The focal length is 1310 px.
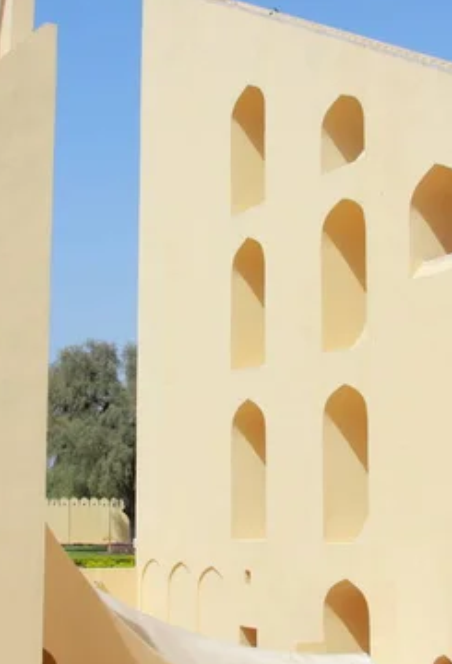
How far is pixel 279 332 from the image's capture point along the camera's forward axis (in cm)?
1512

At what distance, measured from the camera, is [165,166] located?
1835 cm

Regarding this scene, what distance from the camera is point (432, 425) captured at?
12438mm

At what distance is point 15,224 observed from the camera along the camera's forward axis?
273 inches

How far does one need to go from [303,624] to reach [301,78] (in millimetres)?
6102

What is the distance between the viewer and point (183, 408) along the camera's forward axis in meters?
17.3

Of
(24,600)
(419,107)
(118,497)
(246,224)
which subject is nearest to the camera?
(24,600)

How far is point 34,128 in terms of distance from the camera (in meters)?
7.03

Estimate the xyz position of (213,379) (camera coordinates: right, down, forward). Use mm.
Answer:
(-164, 598, 16631)

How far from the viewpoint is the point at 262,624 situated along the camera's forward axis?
15.0 meters

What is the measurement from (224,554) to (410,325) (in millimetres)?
4594

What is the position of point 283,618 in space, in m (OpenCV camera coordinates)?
(0.64, 3.19, 14.60)

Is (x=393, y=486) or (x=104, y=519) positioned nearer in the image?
(x=393, y=486)

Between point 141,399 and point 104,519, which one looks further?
point 104,519

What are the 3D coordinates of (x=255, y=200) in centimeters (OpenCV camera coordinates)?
(38, -169, 1666)

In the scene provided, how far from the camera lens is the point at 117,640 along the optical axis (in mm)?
9556

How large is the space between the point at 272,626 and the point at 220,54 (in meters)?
7.23

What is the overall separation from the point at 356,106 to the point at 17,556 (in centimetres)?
873

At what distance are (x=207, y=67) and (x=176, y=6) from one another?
1613mm

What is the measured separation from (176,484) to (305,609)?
12.1ft

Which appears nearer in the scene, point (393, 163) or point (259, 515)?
point (393, 163)

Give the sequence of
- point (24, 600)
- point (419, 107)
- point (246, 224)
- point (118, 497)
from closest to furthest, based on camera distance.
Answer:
1. point (24, 600)
2. point (419, 107)
3. point (246, 224)
4. point (118, 497)

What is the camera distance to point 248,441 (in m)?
16.3
